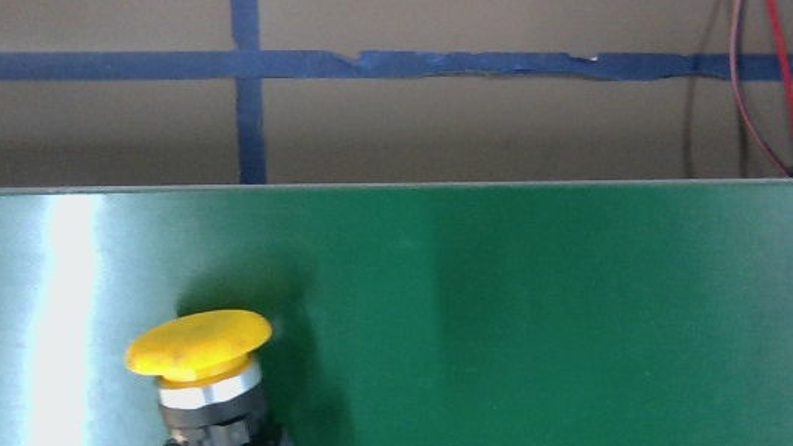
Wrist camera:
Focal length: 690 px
<question>What length does the yellow-capped button at <200, 347> have, in millimetres? Number only.</question>
<answer>40</answer>
<question>Give me the depth of the yellow-capped button at <200, 347>. Answer in millimetres. Number only.</question>
<answer>187</answer>
